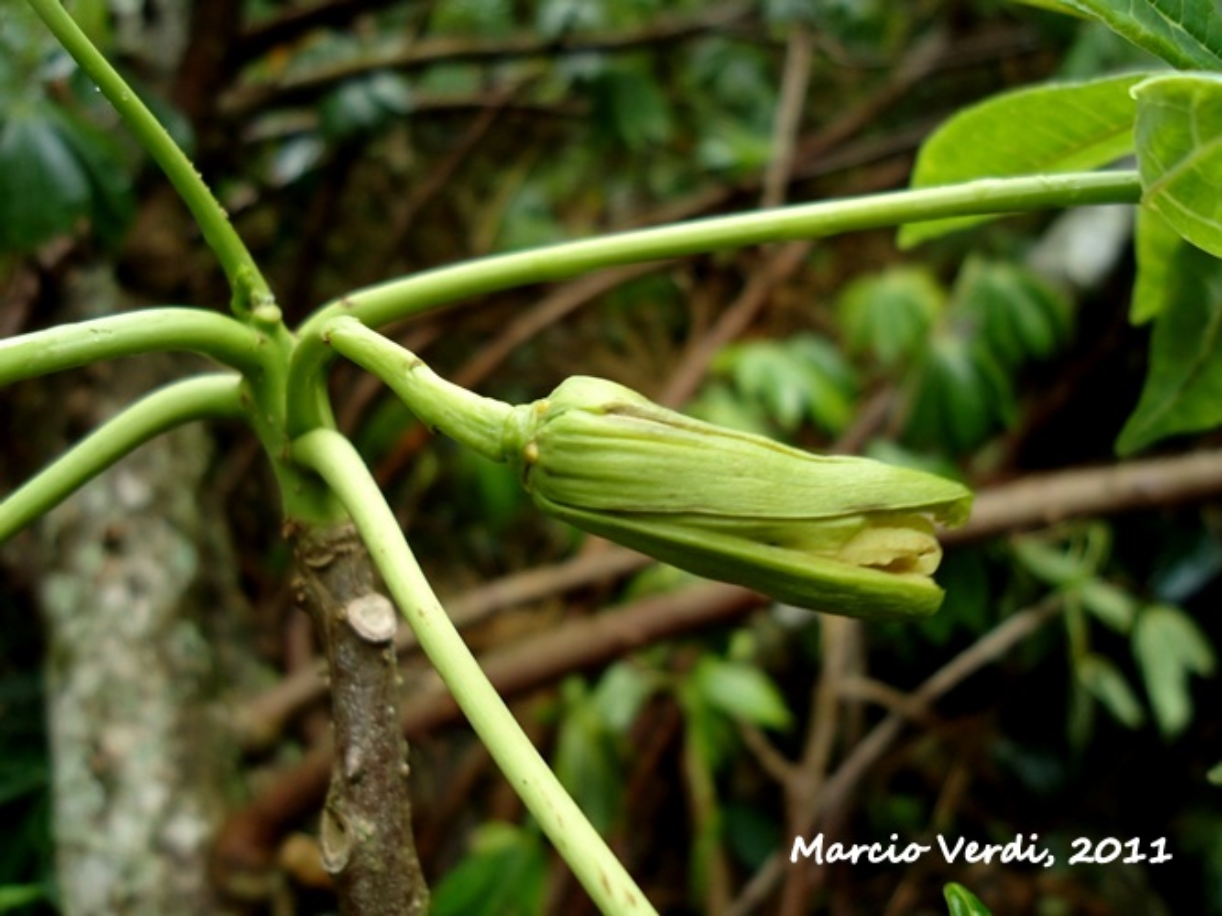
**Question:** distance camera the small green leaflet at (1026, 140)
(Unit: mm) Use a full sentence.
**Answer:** The small green leaflet at (1026, 140) appears at a camera distance of 166 mm.

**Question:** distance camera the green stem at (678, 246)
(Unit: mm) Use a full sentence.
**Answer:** The green stem at (678, 246) appears at a camera distance of 145 mm.

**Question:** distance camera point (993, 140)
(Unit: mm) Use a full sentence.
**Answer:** Point (993, 140) appears at a camera distance of 168 mm.

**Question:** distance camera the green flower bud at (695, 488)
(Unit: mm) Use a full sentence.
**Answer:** The green flower bud at (695, 488) appears at a camera distance of 134 mm.

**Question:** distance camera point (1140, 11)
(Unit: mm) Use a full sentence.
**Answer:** Point (1140, 11) appears at a camera distance of 142 mm.

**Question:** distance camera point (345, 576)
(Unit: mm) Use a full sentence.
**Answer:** Point (345, 576) appears at a camera distance of 152 mm.

